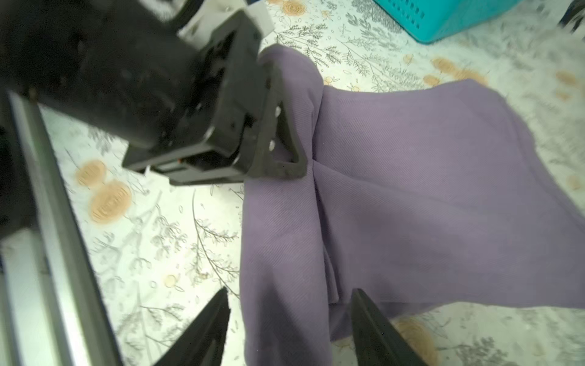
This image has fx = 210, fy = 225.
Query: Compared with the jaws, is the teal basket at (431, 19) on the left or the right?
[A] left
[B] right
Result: [B] right
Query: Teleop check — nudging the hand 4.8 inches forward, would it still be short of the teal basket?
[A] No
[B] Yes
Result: [B] Yes
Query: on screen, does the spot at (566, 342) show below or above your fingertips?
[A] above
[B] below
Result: [B] below
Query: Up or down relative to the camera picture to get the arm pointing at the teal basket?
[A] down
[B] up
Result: [B] up
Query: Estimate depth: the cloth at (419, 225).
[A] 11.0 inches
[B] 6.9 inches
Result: [B] 6.9 inches
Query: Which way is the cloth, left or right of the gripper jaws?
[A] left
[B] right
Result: [B] right
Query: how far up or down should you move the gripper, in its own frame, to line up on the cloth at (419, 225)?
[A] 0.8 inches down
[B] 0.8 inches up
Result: [A] 0.8 inches down
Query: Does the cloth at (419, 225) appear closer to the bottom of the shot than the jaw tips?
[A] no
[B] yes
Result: [A] no
